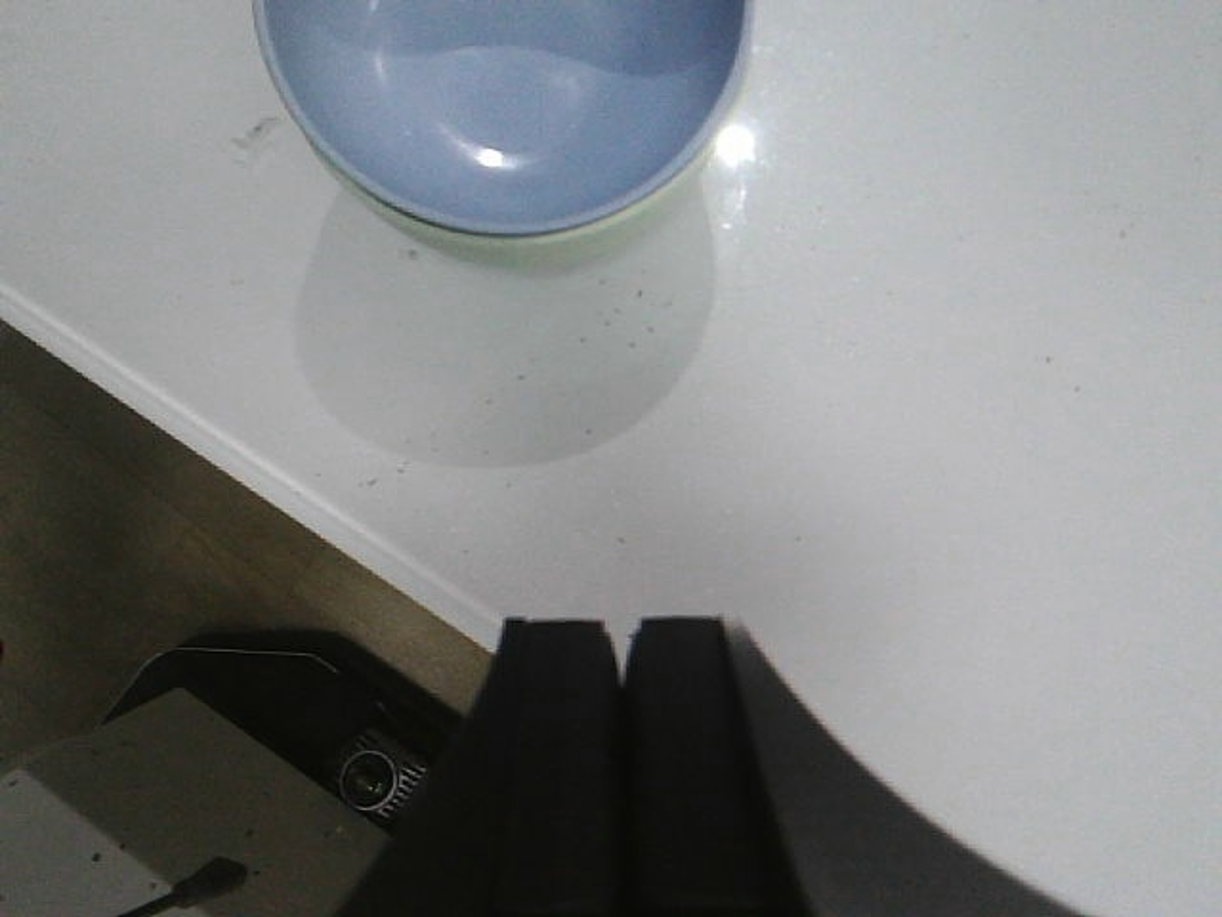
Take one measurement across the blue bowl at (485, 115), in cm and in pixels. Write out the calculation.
Actual span ≈ 11.4 cm
Opposite edges: (294, 117), (720, 117)
Span in the image = 720 − 294 = 426 px
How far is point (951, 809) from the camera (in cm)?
26.7
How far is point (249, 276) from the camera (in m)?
0.320
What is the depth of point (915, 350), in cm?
30.4
